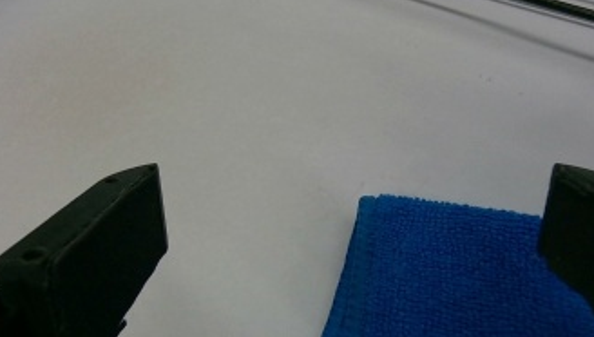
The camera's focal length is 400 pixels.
Operator: Can you tell how much farther the camera is from the spot at (82, 105) than from the blue cloth seen at (466, 287) (inches)?
Robot: 4.0in.
Operator: Can you tell how much farther the camera is from the spot at (114, 28) than from the spot at (192, 194) (inches)?
Robot: 3.7in.
Operator: Can you tell how much farther the camera is from the spot at (395, 160) than from the spot at (444, 290) (inches)?
Robot: 1.3in.
Operator: Can you tell how much farther the camera is from the spot at (406, 227) than from the spot at (86, 252) (inches)?
Robot: 3.1in.
Operator: Length of the straight line joining the spot at (406, 227) and the blue cloth seen at (466, 287) (inches)?
Robot: 1.1in.
